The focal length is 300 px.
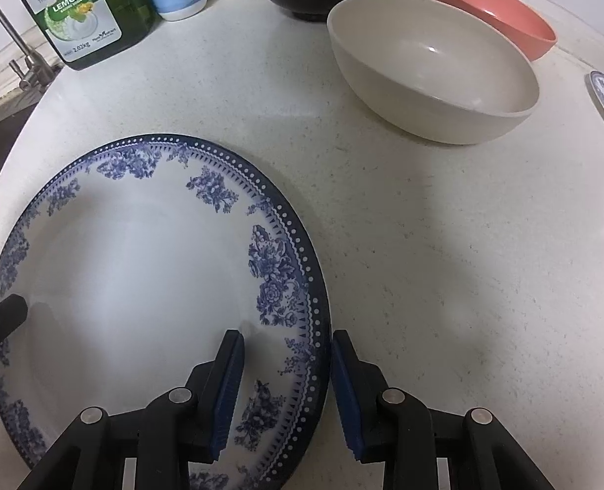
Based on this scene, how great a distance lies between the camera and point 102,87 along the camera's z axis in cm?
20.0

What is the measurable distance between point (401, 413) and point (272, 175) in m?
0.123

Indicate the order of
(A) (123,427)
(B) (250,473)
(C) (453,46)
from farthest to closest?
(C) (453,46) > (B) (250,473) > (A) (123,427)

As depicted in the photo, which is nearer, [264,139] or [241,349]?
[241,349]

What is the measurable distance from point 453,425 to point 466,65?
20.7 cm

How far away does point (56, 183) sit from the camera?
140mm

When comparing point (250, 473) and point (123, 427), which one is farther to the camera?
point (250, 473)

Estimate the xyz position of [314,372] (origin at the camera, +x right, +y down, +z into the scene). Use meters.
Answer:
(0.005, 0.047, 0.104)

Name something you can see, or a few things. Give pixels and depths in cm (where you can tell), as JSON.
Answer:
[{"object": "cream bowl", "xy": [429, 70], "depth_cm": 17.2}, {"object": "pink bowl", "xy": [499, 16]}]

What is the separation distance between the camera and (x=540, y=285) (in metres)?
0.125

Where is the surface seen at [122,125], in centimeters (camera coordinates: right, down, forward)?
(-12.5, -8.6, 17.6)

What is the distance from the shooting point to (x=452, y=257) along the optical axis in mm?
133

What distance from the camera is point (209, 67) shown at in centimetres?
19.3

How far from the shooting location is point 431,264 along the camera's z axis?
13.2 cm

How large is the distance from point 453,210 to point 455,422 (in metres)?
0.104

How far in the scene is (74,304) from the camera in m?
0.128

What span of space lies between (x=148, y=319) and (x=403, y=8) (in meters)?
0.239

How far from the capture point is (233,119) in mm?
169
